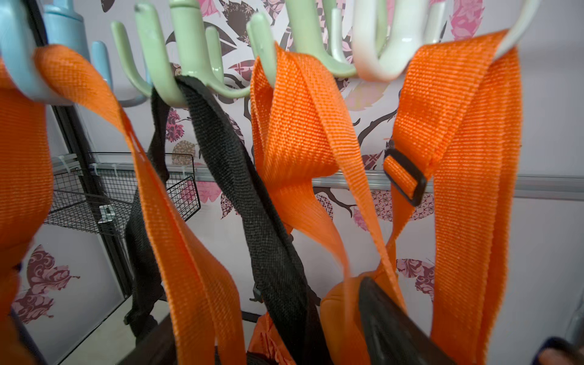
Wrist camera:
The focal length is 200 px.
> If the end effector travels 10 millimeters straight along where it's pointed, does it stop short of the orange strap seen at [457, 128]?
Yes.
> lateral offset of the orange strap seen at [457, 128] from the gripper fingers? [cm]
That's 7.3 centimeters right.
